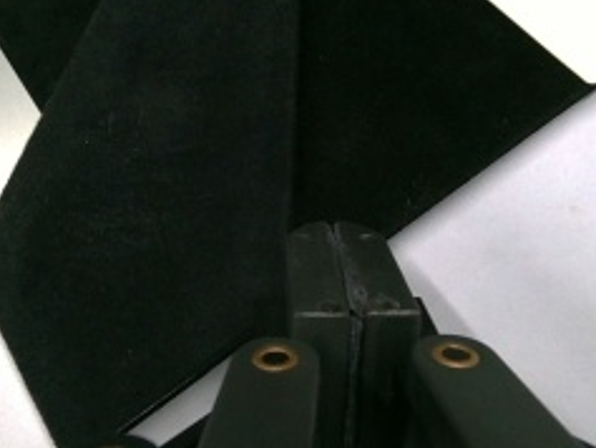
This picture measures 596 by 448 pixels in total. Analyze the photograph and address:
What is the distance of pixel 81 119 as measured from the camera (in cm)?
11.8

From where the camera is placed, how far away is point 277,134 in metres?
0.11

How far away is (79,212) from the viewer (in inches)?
4.17

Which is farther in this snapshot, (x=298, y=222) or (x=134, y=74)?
(x=134, y=74)

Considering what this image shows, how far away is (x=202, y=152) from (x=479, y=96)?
2.57 inches

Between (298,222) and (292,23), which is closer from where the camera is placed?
(298,222)

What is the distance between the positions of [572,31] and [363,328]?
0.10 m

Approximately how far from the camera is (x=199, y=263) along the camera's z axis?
98 millimetres

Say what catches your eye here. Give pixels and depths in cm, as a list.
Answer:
- plate (453,66): 13.1 cm

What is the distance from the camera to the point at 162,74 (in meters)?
0.12

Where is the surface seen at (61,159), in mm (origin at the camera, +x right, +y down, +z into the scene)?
(-50, -13, 113)

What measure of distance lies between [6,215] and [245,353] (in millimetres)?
71

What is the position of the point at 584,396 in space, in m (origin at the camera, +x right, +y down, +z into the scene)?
(0.055, 0.033, 0.105)

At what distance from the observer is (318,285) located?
0.08m

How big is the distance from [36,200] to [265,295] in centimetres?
5.2

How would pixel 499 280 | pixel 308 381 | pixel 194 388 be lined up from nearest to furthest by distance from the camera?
1. pixel 308 381
2. pixel 194 388
3. pixel 499 280

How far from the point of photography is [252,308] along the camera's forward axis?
0.10 meters

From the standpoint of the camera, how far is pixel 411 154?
123 mm
